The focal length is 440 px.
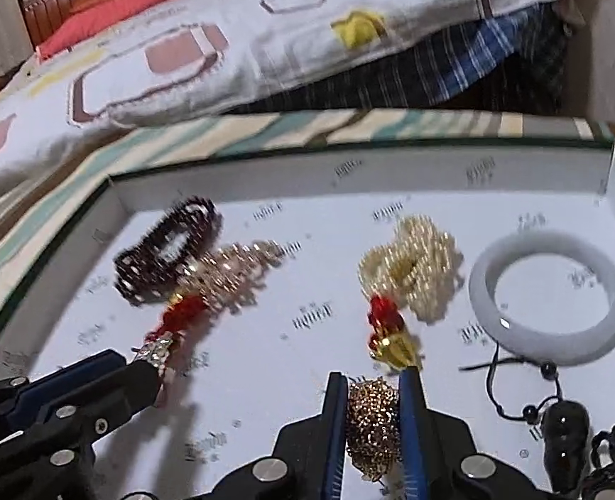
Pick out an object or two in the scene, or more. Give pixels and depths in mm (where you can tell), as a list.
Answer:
- red tassel (183, 312): 194 mm
- red knot (384, 314): 164 mm
- bunched gold chain (376, 425)
- white bangle (548, 297)
- patterned quilt (243, 34): 629 mm

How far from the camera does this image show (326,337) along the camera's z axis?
0.180 meters

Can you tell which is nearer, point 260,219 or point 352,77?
point 260,219

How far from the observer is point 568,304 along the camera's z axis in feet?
0.517

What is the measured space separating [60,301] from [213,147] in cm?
19.5

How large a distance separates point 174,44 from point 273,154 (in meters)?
0.526

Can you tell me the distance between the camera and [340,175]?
245mm

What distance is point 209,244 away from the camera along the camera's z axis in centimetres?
25.0

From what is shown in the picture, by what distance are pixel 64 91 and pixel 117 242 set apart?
0.510 m

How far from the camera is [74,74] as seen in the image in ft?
2.245

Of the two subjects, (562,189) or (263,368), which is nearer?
(263,368)

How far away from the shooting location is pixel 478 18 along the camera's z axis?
0.624m

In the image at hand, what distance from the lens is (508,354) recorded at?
15.0cm

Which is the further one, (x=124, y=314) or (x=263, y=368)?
(x=124, y=314)

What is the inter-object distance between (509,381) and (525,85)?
0.846 m

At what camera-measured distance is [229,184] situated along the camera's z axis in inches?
10.53

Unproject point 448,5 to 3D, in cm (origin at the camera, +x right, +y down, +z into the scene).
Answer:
(21.5, -40.8, 60.7)

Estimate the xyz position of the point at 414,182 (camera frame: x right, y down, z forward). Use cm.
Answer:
(5.8, -3.8, 23.4)
